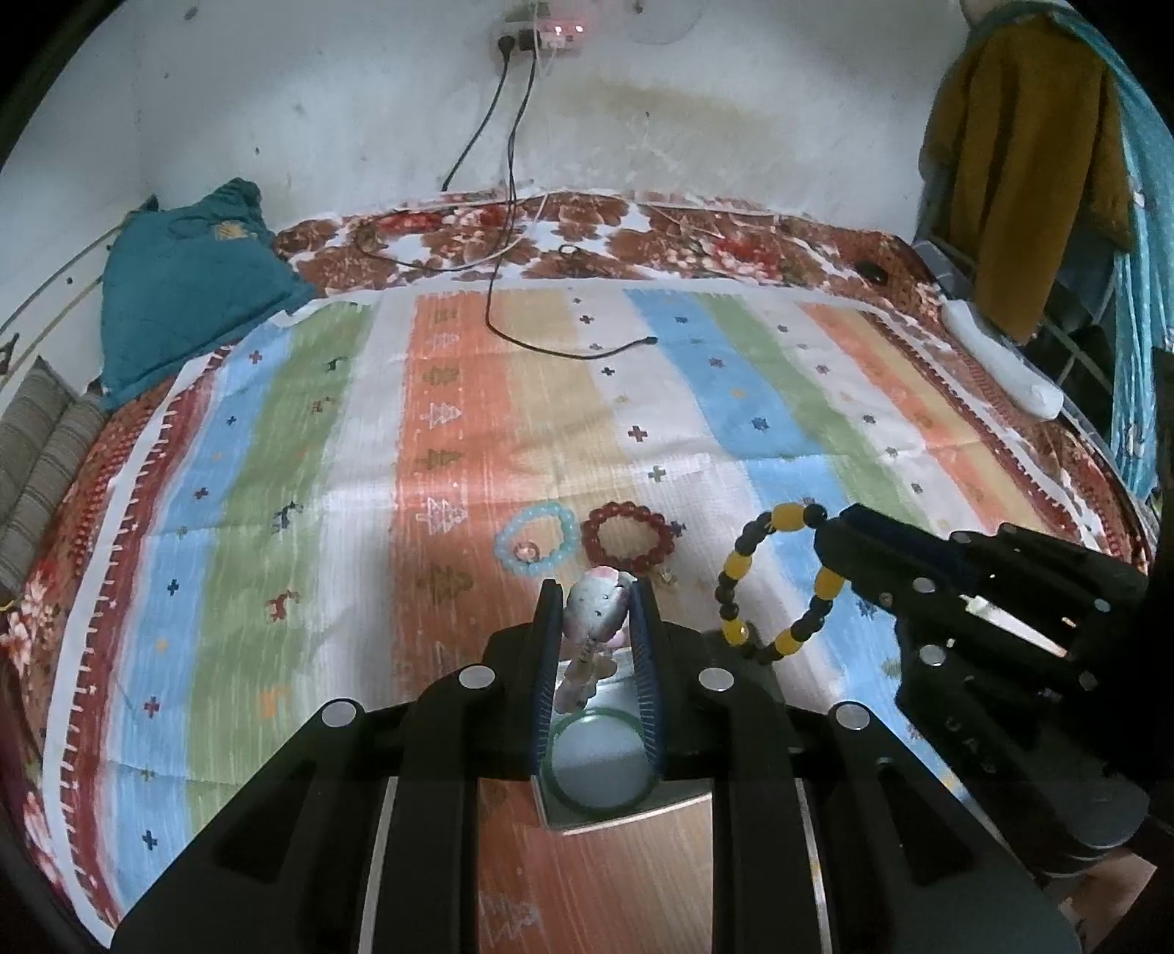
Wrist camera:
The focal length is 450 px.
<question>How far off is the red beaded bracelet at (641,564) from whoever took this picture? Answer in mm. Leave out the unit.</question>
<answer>341</answer>
